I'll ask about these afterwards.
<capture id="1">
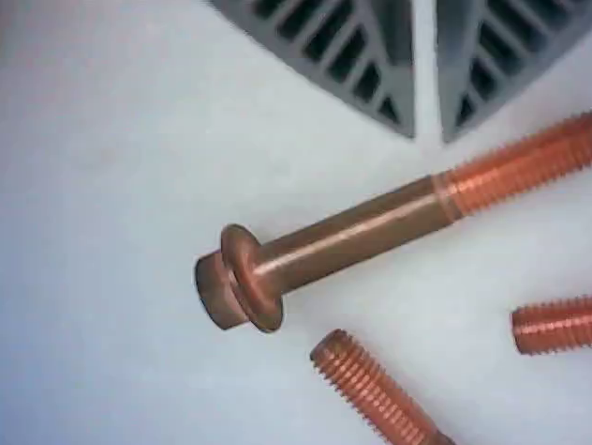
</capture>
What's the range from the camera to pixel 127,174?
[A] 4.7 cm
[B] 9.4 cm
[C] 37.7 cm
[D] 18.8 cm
D
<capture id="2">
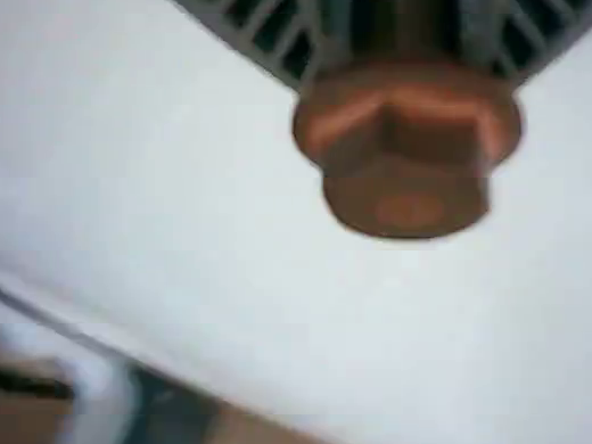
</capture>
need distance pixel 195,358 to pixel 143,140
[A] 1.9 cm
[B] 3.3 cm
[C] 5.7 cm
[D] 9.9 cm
D
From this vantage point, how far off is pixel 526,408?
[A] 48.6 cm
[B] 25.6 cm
B
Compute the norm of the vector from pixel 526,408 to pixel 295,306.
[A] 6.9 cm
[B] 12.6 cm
B
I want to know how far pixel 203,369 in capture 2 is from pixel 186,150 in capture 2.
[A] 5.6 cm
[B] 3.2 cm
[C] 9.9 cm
C
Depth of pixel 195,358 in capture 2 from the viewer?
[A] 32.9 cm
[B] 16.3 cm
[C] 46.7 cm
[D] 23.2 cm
D
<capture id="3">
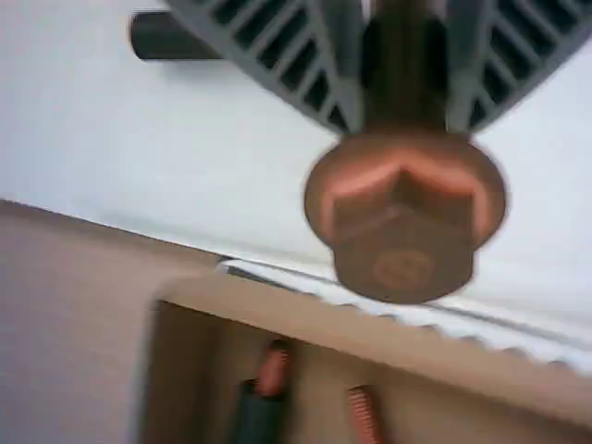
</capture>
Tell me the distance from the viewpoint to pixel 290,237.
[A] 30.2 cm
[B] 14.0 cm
A
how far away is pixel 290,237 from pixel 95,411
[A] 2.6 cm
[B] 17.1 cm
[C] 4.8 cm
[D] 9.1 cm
B
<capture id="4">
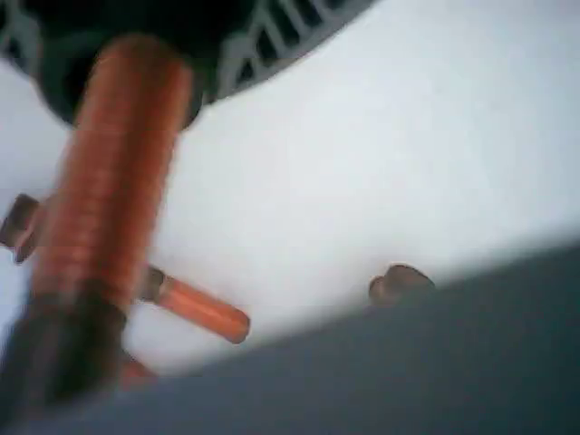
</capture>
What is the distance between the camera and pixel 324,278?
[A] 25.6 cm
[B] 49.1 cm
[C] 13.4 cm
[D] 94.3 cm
A
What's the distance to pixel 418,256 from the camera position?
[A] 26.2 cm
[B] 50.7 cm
A
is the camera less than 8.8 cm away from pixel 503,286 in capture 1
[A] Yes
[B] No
B
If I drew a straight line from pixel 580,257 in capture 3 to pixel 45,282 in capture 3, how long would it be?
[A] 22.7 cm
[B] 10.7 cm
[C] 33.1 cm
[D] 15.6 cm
C
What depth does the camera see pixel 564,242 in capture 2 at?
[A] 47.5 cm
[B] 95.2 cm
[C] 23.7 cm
C
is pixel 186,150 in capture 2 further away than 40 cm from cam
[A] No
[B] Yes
A
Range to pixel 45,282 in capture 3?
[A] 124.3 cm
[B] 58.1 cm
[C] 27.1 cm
C
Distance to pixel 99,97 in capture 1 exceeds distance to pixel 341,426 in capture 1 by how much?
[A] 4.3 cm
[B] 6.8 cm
A
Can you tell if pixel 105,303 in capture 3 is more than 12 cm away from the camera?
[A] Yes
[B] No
A
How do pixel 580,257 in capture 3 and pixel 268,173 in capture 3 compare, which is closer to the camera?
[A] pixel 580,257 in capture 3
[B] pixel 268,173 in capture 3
A
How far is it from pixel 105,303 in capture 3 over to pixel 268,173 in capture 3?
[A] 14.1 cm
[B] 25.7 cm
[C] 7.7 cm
A
